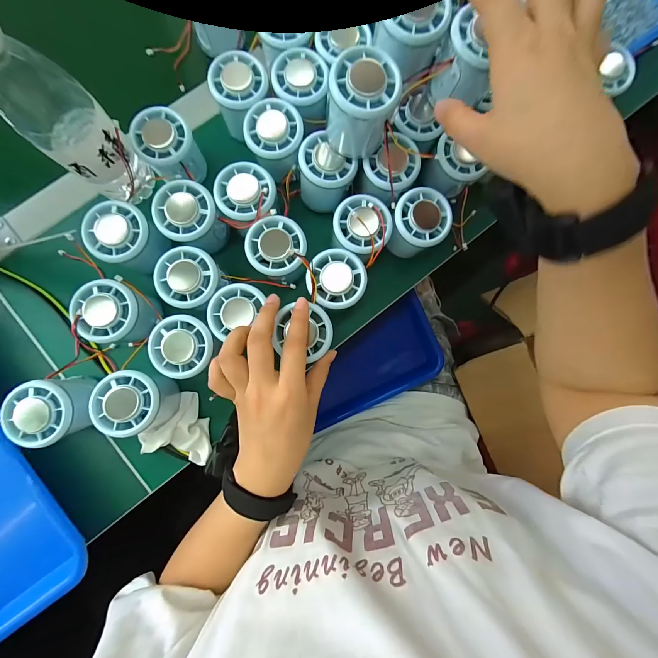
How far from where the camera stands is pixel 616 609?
0.514ft

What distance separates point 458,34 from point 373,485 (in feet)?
1.393

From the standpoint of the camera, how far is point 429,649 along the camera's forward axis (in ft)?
0.538

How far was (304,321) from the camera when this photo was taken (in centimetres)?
25.8

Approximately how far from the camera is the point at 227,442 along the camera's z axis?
0.284 metres

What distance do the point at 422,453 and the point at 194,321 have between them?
324 millimetres

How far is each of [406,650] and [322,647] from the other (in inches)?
1.98

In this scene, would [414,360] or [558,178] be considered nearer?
[558,178]

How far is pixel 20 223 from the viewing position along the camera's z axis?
321 millimetres

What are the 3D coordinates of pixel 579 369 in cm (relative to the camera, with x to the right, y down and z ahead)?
(22.2, 3.6, 26.2)

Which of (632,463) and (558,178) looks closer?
(558,178)

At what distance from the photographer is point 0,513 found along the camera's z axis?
0.412m

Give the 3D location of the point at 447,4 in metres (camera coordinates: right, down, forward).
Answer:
(0.095, -0.260, 0.237)

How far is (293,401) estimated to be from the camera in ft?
0.774

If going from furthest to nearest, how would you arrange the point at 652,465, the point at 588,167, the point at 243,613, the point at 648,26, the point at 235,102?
the point at 648,26 > the point at 235,102 > the point at 243,613 > the point at 652,465 > the point at 588,167

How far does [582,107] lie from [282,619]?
35.7cm

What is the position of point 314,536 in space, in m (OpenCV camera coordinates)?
(-0.012, 0.173, 0.246)

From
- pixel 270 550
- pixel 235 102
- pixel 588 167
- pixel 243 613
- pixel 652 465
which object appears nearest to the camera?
pixel 588 167

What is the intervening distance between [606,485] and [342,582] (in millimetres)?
197

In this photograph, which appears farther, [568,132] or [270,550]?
[270,550]

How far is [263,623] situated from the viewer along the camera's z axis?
0.201 meters

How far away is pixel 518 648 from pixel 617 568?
0.248 feet

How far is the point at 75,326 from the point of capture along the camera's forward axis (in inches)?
10.34
